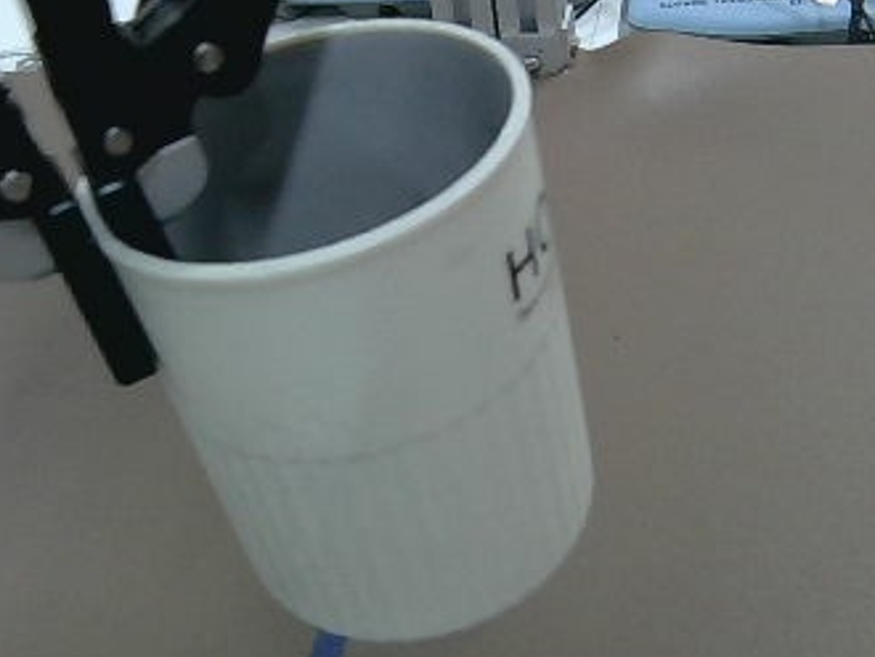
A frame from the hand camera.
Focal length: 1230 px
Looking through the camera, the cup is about 19.0 cm away.
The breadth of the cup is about 7.1 cm.
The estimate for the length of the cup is 11.6 cm.
